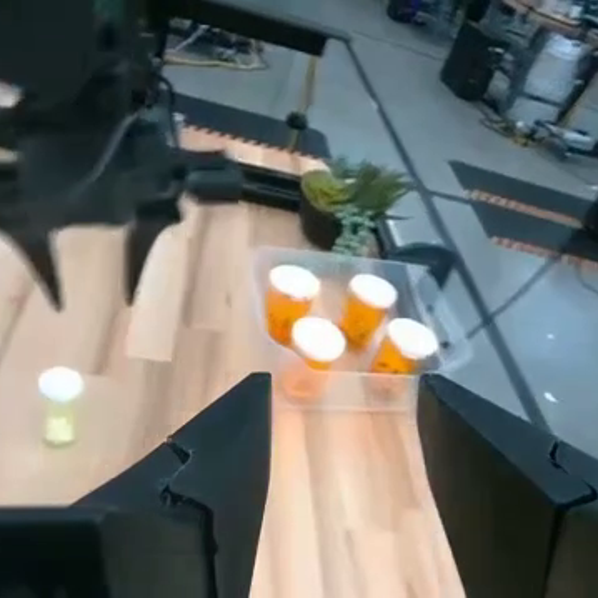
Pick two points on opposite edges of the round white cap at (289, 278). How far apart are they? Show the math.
Real size ≈ 4.7 cm
Edge pixels: (272, 270), (317, 292)
Size in the image = √((317 - 272)² + (292 - 270)²) = 50 px
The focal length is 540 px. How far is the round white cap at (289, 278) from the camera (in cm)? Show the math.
Distance from the camera = focal length × real size / size in the image = 540 × 4.7 / 50 = 50.8 cm
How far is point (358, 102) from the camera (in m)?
4.01
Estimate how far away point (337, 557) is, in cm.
39.2
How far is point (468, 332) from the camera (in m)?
2.22
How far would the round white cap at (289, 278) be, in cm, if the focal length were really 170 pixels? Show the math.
Distance from the camera = focal length × real size / size in the image = 170 × 4.7 / 50 = 16.0 cm
